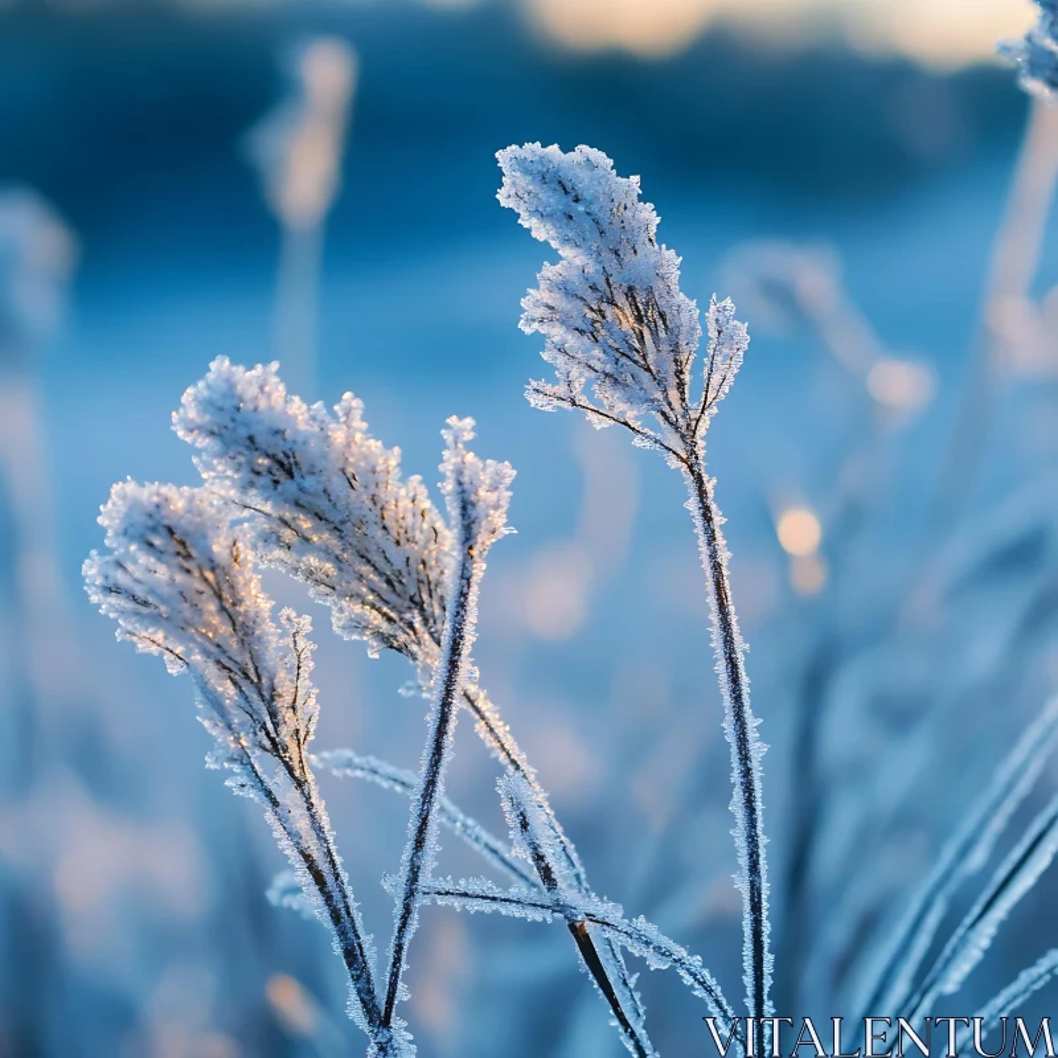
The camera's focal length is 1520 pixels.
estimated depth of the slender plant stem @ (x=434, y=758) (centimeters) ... 30.0
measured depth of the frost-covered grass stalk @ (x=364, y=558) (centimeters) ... 30.1
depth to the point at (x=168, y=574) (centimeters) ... 29.1
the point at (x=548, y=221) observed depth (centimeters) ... 29.4
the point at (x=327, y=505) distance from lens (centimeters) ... 29.4
